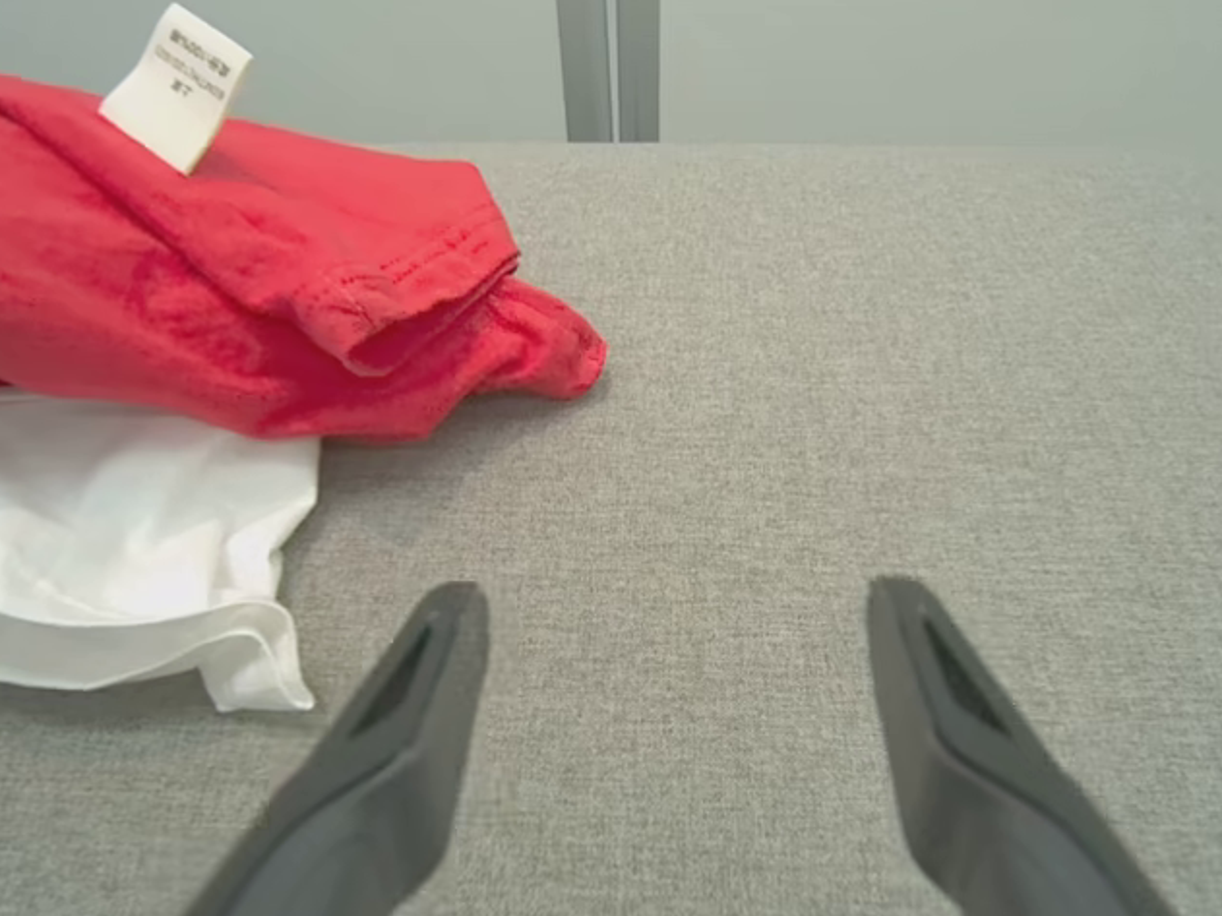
How broad is the small paper tag at column 171, row 101?
A. 3 in
B. 2 in
C. 4 in
D. 1 in
Answer: D
i need the depth for the garment at column 68, row 527
A. 1 in
B. 8 in
C. 4 in
D. 2 in
Answer: B
Kindly provide the distance between the garment at column 68, row 527 and the small paper tag at column 171, row 101.
A. 2 in
B. 4 in
C. 18 in
D. 8 in
Answer: B
Quick one: depth of the small paper tag at column 171, row 101?
A. 4 in
B. 17 in
C. 9 in
D. 2 in
Answer: C
